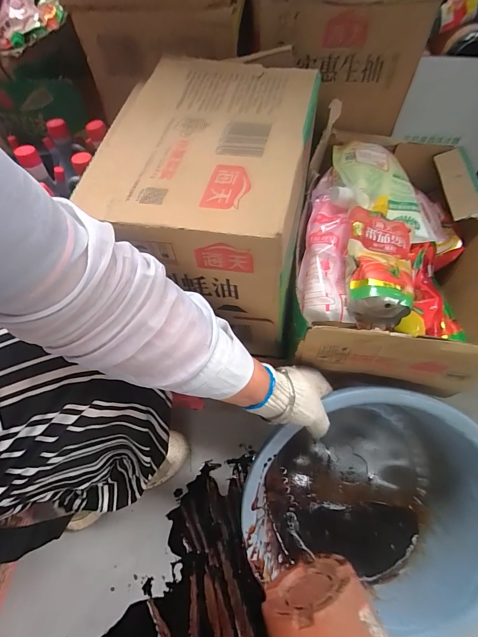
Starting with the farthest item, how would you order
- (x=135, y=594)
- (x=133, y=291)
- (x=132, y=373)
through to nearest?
(x=135, y=594)
(x=132, y=373)
(x=133, y=291)

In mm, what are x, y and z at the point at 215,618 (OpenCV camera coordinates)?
(-37, 469, 501)

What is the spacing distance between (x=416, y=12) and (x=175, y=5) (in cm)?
31.5

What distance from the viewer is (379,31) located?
1.439ft

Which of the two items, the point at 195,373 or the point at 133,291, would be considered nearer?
the point at 133,291

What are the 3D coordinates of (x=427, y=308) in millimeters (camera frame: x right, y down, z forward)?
(251, -13, 427)

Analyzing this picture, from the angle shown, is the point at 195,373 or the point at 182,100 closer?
the point at 195,373

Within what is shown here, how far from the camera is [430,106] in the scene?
0.78m

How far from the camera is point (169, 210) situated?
310mm

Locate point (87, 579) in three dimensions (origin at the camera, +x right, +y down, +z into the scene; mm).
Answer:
(-252, 434, 533)

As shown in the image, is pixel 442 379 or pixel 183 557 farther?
pixel 183 557

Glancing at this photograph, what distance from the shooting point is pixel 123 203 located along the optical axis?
31.9 centimetres

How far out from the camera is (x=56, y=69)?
1.701 ft

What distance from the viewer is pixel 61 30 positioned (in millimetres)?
471

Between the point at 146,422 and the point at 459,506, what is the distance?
1.563ft

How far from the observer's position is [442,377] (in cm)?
39.3

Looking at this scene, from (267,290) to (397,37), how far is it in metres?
0.42

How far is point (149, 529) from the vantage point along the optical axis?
569 millimetres

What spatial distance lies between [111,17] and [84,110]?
16.6 cm

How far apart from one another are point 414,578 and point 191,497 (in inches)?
14.73

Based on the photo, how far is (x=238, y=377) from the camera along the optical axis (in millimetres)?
317

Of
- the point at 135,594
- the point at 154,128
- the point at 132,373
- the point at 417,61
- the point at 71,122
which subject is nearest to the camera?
the point at 132,373

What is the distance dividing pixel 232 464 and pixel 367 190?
534mm
